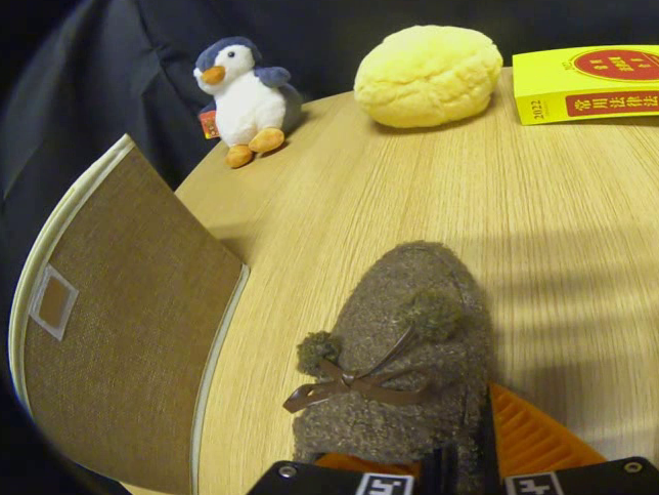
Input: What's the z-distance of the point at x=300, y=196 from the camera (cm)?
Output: The point at x=300, y=196 sits 37.1 centimeters from the camera.
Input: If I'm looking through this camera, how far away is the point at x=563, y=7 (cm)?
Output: The camera sees the point at x=563, y=7 at a depth of 30.3 centimeters.
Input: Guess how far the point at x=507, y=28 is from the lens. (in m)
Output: The point at x=507, y=28 sits 0.389 meters from the camera.
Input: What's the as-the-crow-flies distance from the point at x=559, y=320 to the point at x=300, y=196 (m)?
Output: The actual distance between the point at x=559, y=320 and the point at x=300, y=196 is close to 0.293 meters.
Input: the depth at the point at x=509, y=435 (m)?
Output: The point at x=509, y=435 has a depth from the camera of 0.084 meters.
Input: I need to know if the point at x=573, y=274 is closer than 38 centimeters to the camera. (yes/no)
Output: yes
